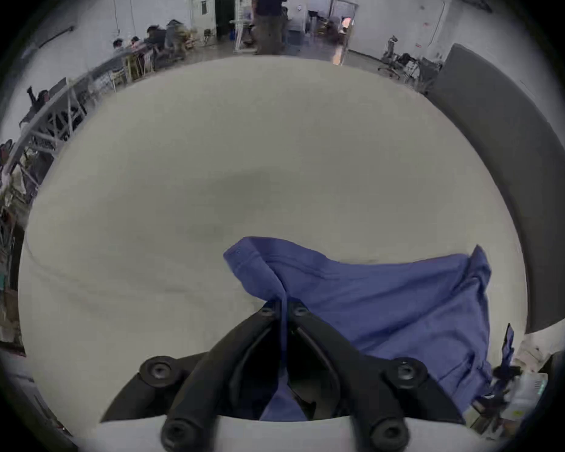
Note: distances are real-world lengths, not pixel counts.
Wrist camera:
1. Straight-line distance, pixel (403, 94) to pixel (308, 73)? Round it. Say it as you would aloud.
Forty-five centimetres
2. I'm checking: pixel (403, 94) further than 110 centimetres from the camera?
Nope
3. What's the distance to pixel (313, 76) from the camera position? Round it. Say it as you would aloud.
Forty-one centimetres
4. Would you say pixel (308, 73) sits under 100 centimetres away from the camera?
Yep
